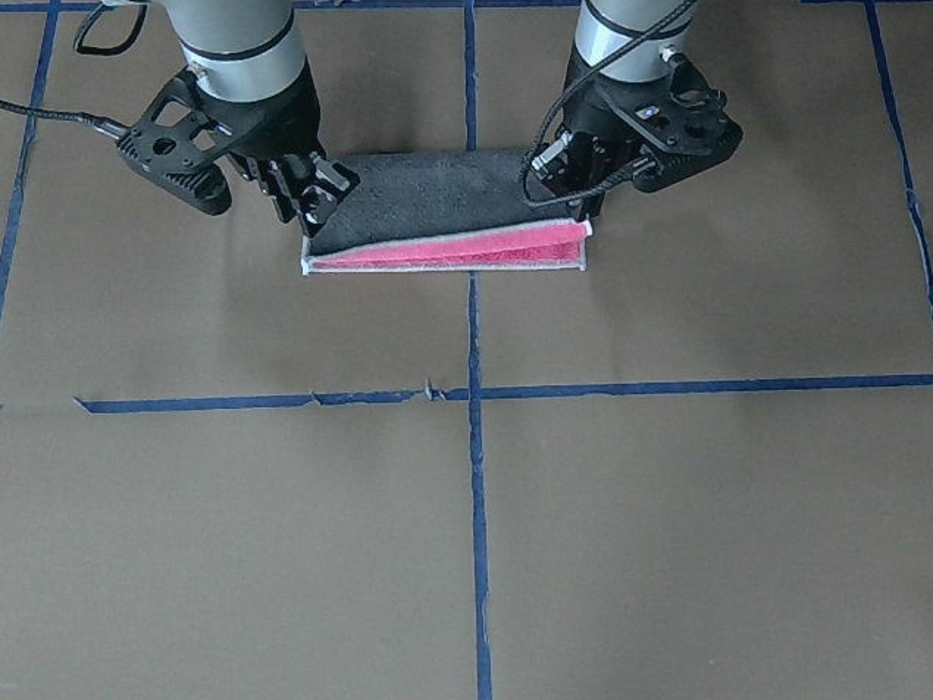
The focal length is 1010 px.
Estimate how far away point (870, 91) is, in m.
0.973
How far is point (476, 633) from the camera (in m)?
0.757
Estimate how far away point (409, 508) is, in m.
0.797
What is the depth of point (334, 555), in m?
0.779
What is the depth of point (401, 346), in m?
0.846
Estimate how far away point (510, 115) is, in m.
0.943
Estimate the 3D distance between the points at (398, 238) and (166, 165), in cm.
25.3
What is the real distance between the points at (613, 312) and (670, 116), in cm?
23.1
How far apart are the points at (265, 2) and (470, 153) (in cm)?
32.1
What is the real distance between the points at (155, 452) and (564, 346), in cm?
34.0
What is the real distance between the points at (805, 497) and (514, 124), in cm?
41.6
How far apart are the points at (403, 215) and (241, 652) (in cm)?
37.1
